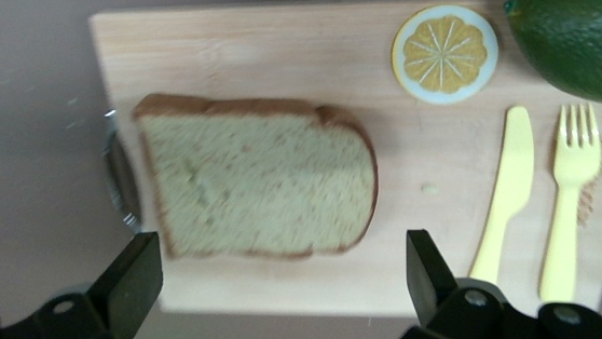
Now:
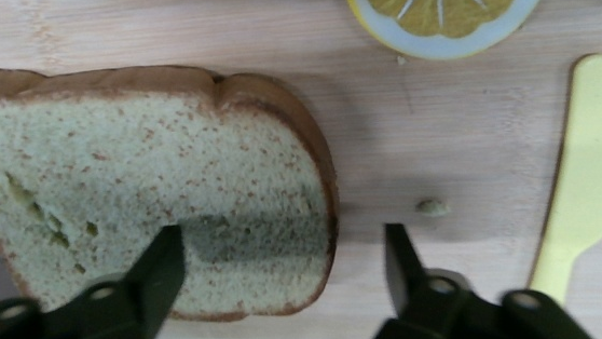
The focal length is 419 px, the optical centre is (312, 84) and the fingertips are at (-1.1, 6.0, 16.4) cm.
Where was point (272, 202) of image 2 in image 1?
[342, 180]
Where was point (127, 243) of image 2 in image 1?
[247, 205]
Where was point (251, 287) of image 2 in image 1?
[320, 234]
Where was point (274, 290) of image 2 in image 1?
[333, 237]
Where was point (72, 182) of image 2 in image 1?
[223, 165]
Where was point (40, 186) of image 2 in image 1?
[202, 166]
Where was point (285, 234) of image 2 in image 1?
[346, 200]
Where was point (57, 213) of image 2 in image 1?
[207, 184]
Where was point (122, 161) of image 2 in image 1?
[258, 153]
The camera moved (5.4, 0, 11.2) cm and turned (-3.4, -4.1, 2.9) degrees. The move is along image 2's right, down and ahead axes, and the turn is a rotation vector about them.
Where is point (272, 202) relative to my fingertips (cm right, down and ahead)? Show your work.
Same point in image 1: (342, 180)
Lens distortion: small
With the camera's turn undone = (342, 180) rotated by (3.4, 4.1, -2.9) degrees = (376, 152)
Parallax in x = 376 − 272 = 104 px
Pixels from centre = 376 − 312 = 64 px
Depth = (focal length × move right − pixels from centre × move ahead) / parallax = (419 × 5.4 − 64 × 11.2) / 104 = (2262.6 − 716.8) / 104 = 1545.8 / 104 = 14.9 cm
Right of the camera = (x − centre x) × depth / focal length = (272 − 312) × 14.9 / 419 = -1.4 cm
Down from the camera = (y − centre y) × depth / focal length = (202 − 84) × 14.9 / 419 = 4.2 cm
From the fingertips = (right, down, depth) − fingertips = (-1.4, 4.2, 14.9) − (-1.1, 6.0, 16.4) = (-0.3, -1.8, -1.5) cm
Between the fingers? no
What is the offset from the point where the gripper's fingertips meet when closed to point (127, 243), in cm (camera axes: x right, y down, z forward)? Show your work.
Same point in image 1: (247, 205)
Lens distortion: small
With the camera's turn undone = (247, 205) rotated by (3.4, 4.1, -2.9) degrees = (284, 180)
Parallax in x = 284 − 127 = 157 px
Pixels from centre = 284 − 312 = -28 px
Depth = (focal length × move right − pixels from centre × move ahead) / parallax = (419 × 5.4 − (-28) × 11.2) / 157 = (2262.6 − (-313.6)) / 157 = 2576.2 / 157 = 16.4 cm
Right of the camera = (x − centre x) × depth / focal length = (127 − 312) × 16.4 / 419 = -7.2 cm
Down from the camera = (y − centre y) × depth / focal length = (243 − 84) × 16.4 / 419 = 6.2 cm
From the fingertips = (right, down, depth) − fingertips = (-7.2, 6.2, 16.4) − (-1.1, 6.0, 16.4) = (-6.1, 0.2, 0.0) cm
Between the fingers? no
